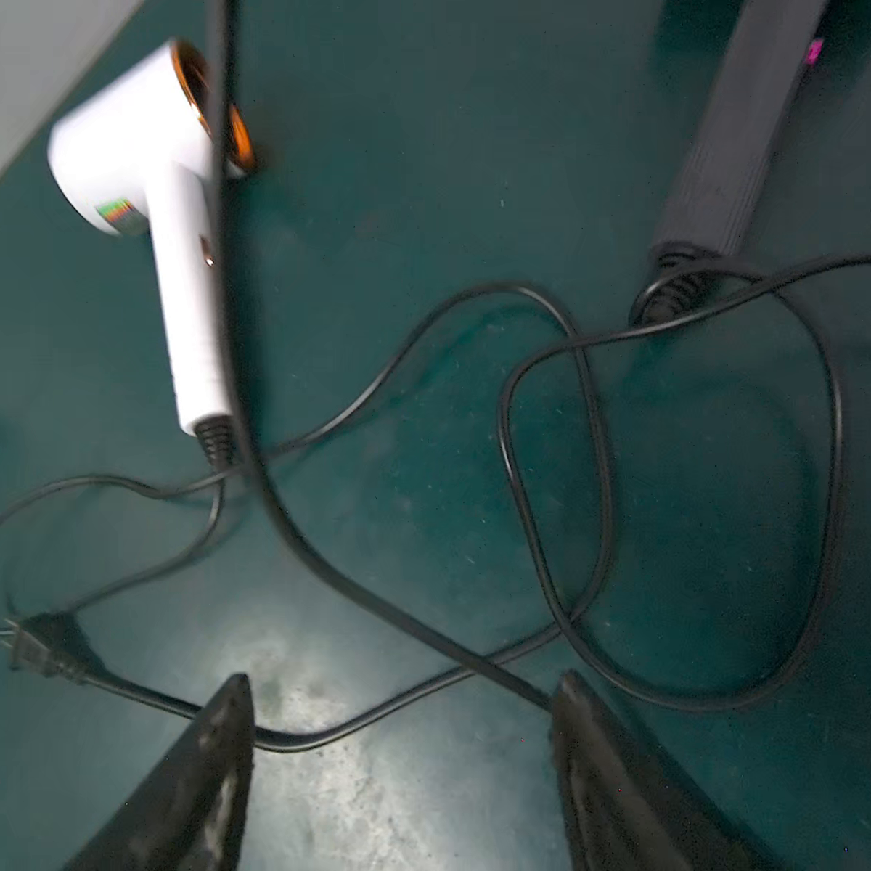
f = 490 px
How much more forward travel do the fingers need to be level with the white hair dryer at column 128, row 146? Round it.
11 inches.
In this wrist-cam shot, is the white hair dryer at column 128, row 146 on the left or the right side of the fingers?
Left.
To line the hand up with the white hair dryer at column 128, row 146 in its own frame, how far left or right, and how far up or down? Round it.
7 inches left / 4 inches up.
